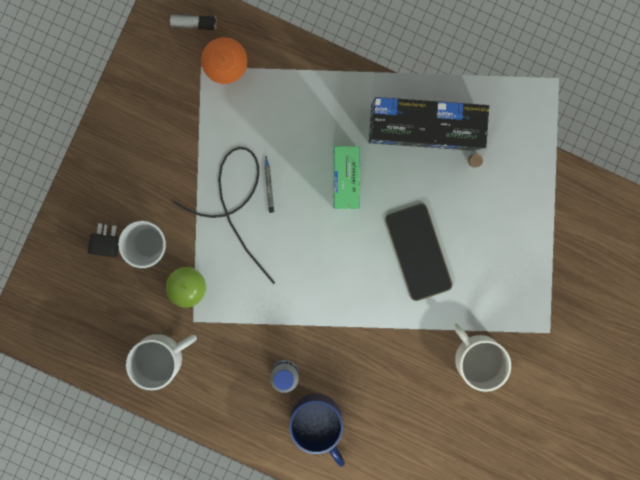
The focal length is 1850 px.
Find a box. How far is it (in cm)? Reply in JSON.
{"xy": [428, 124], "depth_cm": 265.0}
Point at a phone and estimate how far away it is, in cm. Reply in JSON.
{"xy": [418, 252], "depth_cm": 285.9}
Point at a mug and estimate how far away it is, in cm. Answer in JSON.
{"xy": [317, 426], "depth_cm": 287.2}
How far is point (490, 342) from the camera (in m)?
2.77
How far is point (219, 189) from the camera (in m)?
2.86
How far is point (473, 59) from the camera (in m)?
3.50
